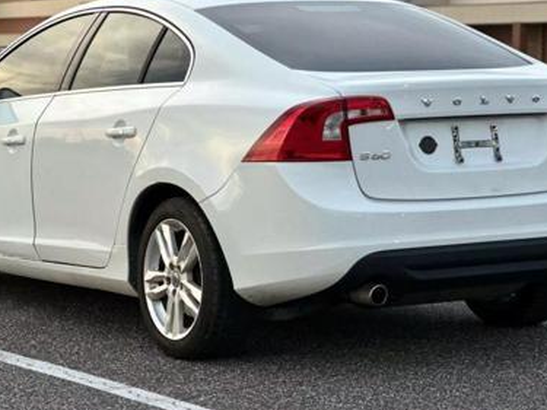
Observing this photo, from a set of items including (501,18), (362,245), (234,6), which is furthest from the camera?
(501,18)

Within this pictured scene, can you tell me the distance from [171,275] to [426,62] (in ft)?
4.62

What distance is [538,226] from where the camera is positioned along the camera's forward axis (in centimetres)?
631

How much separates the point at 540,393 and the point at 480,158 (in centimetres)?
100

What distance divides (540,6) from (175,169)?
215ft

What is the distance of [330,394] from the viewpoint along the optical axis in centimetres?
583

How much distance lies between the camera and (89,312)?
770 cm

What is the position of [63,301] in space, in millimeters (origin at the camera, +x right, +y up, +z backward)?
(-1114, -511, -8083)

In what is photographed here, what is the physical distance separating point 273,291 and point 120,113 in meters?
1.28

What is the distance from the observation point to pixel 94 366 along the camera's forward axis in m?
6.35

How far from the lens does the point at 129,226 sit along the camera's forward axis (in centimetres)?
667

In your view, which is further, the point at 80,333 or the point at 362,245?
the point at 80,333

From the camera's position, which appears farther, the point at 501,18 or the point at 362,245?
the point at 501,18

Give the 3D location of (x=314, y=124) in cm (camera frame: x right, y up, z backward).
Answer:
(16, 31, -594)

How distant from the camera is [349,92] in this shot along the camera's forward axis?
19.6 feet

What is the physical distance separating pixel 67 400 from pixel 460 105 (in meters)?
1.94

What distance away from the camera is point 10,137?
24.7ft

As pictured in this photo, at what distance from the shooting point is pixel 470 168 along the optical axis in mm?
6193

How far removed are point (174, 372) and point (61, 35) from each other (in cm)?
220

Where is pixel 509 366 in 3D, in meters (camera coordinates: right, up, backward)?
(0.98, -0.67, -6.35)

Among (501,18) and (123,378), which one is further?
(501,18)

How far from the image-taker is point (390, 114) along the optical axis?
19.7 ft

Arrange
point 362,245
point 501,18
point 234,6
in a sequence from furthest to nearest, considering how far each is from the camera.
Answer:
point 501,18, point 234,6, point 362,245
